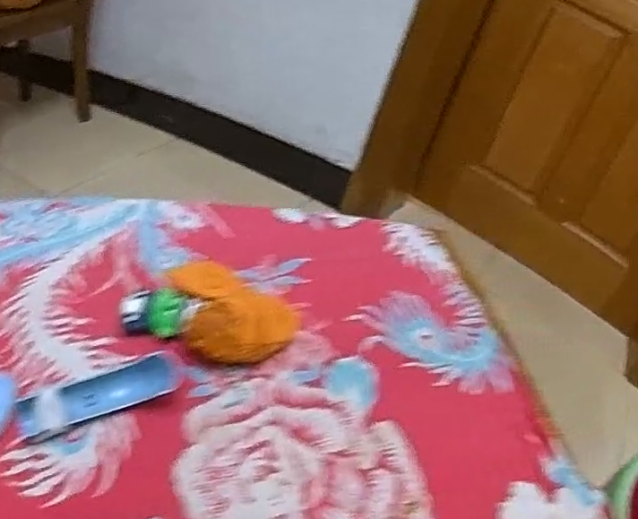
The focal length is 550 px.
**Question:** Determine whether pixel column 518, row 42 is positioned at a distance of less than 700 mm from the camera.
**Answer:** no

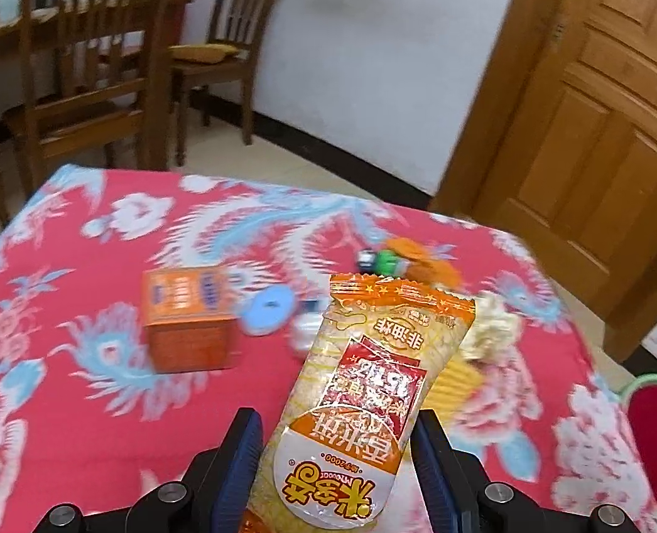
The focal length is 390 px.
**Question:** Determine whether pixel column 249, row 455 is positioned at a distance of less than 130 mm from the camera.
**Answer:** yes

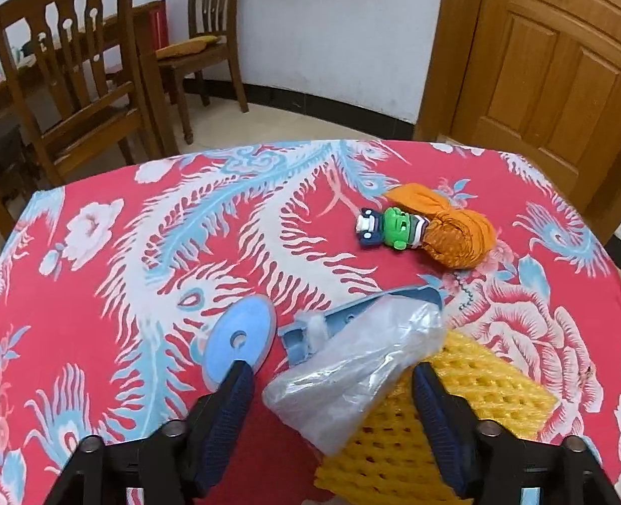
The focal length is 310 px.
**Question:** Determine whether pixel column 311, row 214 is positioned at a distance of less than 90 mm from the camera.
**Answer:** no

